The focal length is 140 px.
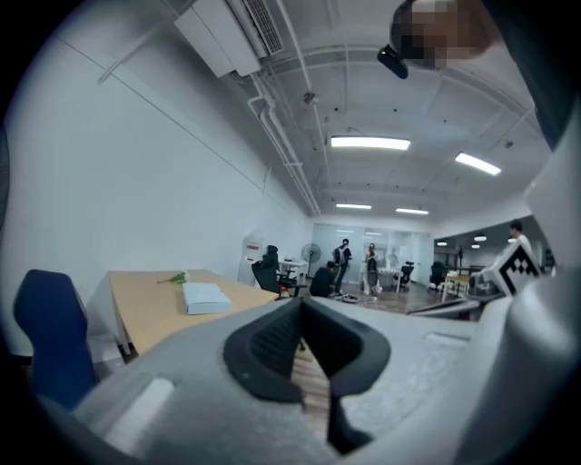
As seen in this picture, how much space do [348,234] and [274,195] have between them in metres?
3.217

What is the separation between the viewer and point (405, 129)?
5.692 ft

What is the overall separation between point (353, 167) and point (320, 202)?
73.35 inches

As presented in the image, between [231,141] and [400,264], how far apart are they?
19.002 feet

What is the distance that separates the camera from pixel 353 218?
4794mm

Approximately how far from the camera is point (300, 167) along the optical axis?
8.022ft

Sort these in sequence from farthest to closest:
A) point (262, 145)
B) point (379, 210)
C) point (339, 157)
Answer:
point (379, 210), point (339, 157), point (262, 145)

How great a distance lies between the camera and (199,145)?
113.3cm

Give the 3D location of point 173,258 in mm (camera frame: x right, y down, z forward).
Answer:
(-1149, 258, 1028)

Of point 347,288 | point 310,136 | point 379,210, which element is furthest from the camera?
point 379,210

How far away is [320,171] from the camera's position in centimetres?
395.6

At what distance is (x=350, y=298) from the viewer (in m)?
2.679

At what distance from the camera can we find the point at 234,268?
1851mm

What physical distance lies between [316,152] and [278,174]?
1210mm

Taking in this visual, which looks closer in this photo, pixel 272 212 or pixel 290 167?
pixel 290 167

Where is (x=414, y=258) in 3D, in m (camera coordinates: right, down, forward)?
(4.293, 0.993, 4.005)

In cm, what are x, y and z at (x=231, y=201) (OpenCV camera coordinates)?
(-85.6, -40.2, 171.7)

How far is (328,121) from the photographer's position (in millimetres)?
2077

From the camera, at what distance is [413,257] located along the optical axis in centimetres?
401.9

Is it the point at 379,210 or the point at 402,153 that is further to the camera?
the point at 379,210

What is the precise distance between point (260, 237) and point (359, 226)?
3921 mm

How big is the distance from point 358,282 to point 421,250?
2.695m

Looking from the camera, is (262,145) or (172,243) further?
(262,145)
